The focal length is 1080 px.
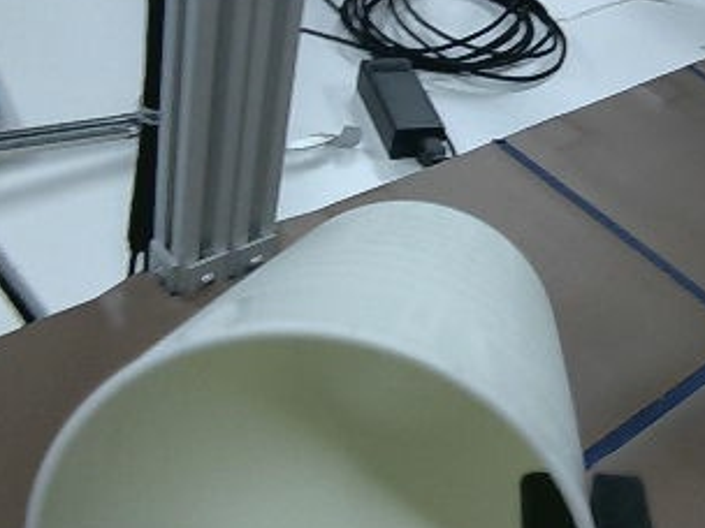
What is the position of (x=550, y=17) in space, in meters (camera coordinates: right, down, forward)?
(0.203, -0.255, 1.080)

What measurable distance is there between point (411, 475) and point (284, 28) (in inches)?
14.44

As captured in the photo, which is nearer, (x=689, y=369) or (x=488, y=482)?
(x=488, y=482)

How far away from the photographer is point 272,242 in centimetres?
63.5

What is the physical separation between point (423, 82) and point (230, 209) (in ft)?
1.37

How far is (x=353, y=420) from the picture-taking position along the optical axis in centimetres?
22.0

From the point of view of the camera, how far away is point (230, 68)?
53.4 cm

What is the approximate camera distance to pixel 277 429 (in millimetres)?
211

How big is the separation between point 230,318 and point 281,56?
1.363 ft

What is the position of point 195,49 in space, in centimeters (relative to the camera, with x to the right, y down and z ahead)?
(-7.3, -10.1, 51.4)

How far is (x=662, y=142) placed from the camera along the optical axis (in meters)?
0.81

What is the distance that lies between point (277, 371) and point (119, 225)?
0.59m

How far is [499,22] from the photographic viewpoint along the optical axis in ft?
3.37

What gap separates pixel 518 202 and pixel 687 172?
152 millimetres

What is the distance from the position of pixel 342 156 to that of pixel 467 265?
70.0 cm

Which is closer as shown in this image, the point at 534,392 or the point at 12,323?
the point at 534,392

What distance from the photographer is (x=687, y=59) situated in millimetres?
1074

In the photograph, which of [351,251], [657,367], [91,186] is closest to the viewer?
[351,251]

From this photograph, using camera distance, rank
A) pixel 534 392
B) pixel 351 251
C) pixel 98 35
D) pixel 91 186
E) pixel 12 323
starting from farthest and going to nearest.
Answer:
pixel 98 35, pixel 91 186, pixel 12 323, pixel 351 251, pixel 534 392

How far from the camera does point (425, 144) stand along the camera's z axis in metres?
0.87

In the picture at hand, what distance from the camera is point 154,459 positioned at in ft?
0.60

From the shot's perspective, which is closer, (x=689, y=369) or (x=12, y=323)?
(x=689, y=369)

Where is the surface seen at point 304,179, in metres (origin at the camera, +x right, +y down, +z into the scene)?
(-0.036, -0.066, 0.847)
